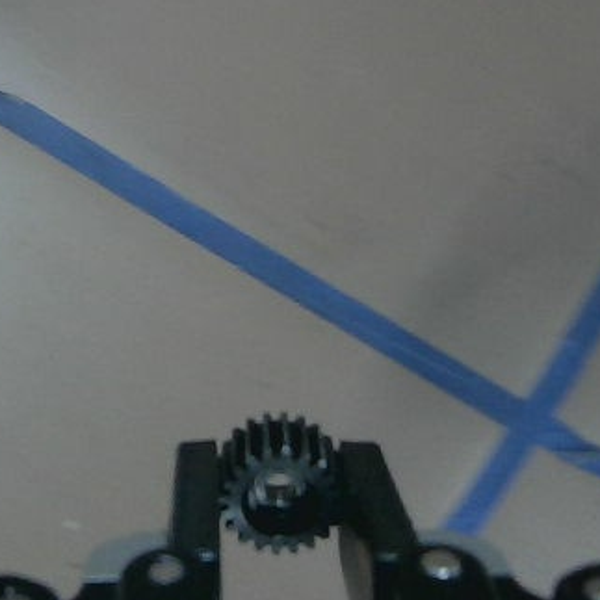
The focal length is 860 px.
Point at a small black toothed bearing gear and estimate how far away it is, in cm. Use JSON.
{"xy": [277, 500], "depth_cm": 14.8}
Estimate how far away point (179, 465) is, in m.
0.147
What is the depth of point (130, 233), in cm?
25.1
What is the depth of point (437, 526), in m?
0.260
